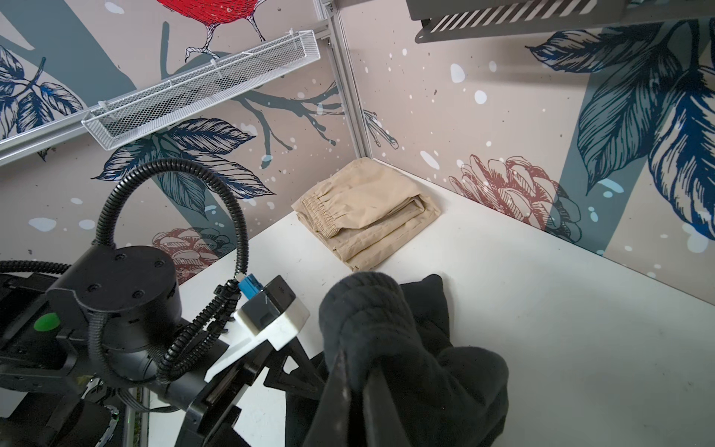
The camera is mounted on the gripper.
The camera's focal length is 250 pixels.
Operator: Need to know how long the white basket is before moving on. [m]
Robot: It comes to about 0.468 meters.
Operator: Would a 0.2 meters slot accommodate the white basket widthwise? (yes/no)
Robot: yes
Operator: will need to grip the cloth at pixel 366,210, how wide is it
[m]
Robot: That'd be about 0.245 meters.
